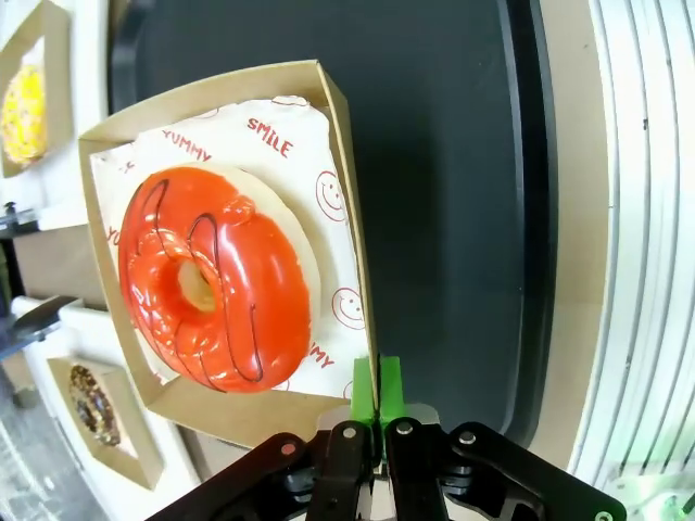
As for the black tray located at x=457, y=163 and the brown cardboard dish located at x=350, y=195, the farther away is the black tray.
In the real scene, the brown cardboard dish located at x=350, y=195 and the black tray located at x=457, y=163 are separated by 85mm, point to point.
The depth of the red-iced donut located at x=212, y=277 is 121mm.
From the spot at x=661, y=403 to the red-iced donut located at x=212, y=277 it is 403mm.
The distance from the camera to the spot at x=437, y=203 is 184mm.
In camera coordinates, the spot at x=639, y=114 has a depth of 225mm.
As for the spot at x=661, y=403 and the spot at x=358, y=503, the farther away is the spot at x=661, y=403.
